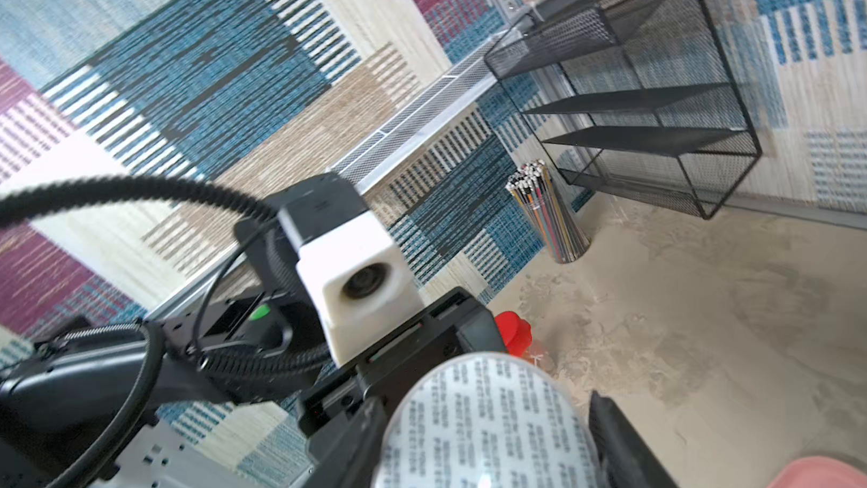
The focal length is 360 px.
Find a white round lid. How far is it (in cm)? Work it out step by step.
Location: (488, 462)
Edges: (383, 447), (593, 447)
Size in pixels = 593 - 383 = 210 px
True size ~ 4.9 cm
Depth = focal length * true size / size in pixels = 360 * 4.9 / 210 = 8.4 cm
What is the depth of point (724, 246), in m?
0.53
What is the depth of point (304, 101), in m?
0.64
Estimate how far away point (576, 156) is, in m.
0.82
